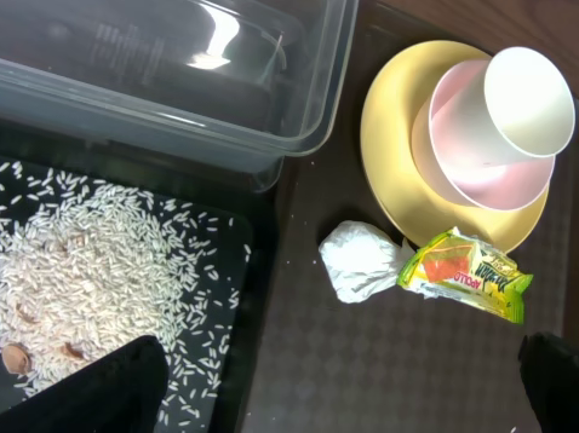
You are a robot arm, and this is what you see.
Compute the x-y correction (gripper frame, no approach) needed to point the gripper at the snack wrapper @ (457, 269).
Right 8.5 cm and down 9.0 cm

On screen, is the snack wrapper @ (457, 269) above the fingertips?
Yes

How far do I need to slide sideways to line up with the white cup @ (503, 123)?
Right 10.8 cm

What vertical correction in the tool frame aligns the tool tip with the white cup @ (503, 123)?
Up 1.2 cm

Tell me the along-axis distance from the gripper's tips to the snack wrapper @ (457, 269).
17.1 cm

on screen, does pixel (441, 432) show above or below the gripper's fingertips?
Below

